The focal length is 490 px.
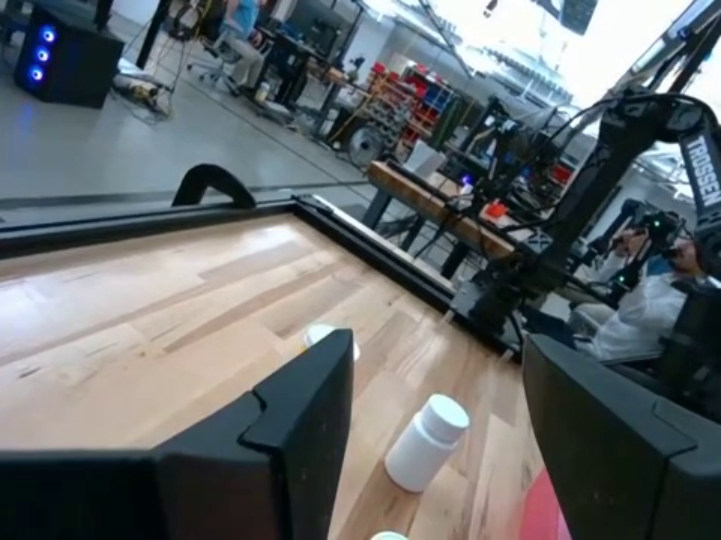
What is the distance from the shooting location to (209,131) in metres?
4.361

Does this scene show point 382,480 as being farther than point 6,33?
No

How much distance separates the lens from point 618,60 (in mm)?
4407

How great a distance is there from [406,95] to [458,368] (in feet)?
15.230

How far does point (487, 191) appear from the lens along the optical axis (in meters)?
1.853

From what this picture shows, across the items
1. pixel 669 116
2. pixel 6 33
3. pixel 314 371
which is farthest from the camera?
pixel 6 33

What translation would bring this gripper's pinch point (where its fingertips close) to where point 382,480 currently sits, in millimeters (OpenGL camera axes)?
(-2, -145, -271)

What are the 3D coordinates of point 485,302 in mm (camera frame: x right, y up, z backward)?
(196, -50, -748)

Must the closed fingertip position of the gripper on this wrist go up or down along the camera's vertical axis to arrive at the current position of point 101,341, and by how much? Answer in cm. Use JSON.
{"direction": "down", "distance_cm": 3.1}

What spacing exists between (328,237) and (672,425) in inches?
29.58

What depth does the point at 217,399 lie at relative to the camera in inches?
14.51

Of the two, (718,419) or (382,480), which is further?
(718,419)

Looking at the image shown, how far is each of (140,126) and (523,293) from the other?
3.560 meters

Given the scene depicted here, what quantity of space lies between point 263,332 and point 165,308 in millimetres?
90

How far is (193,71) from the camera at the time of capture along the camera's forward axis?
5.422m

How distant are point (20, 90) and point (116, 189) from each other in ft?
3.745

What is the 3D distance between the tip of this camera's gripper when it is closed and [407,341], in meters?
0.514

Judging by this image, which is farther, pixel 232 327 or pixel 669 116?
pixel 669 116

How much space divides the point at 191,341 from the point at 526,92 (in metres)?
5.159

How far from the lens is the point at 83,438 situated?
29.1cm

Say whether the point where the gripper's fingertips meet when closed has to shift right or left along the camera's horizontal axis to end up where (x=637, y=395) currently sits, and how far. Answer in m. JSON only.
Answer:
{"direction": "right", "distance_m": 0.024}

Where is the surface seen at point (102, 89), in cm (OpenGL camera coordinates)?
(-170.3, 120.3, -336.9)

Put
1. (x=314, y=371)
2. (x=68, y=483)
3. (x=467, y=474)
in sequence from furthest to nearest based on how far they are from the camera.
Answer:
(x=467, y=474) > (x=314, y=371) > (x=68, y=483)

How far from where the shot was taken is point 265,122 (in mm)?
5397

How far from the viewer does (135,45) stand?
4353mm

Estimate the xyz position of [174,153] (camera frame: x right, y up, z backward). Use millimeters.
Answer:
(-1273, 804, -3472)

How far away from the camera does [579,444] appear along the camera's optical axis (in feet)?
0.255
